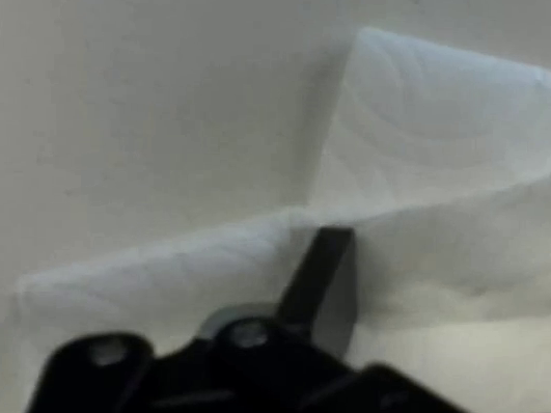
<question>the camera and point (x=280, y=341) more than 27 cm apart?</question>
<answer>nope</answer>
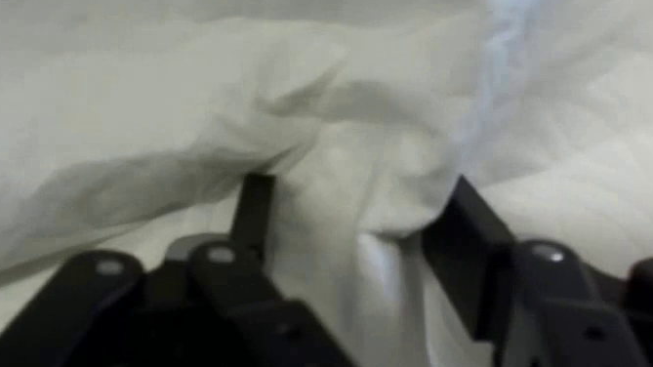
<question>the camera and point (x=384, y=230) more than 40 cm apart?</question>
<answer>nope</answer>
